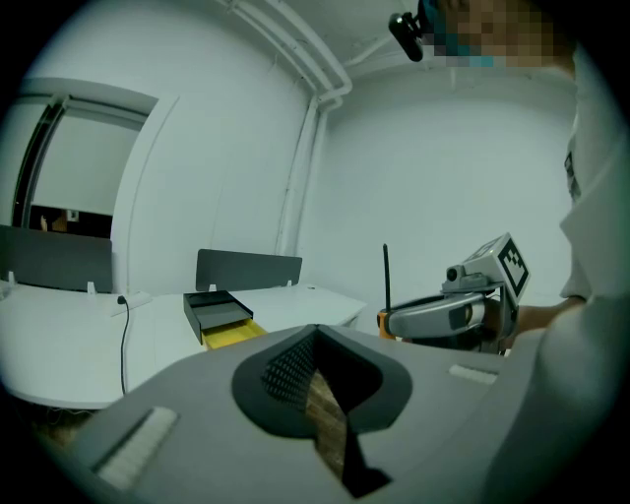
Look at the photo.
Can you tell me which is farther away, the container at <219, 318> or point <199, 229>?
point <199, 229>

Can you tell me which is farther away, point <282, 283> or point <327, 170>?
point <327, 170>

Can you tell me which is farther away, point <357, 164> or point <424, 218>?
point <357, 164>

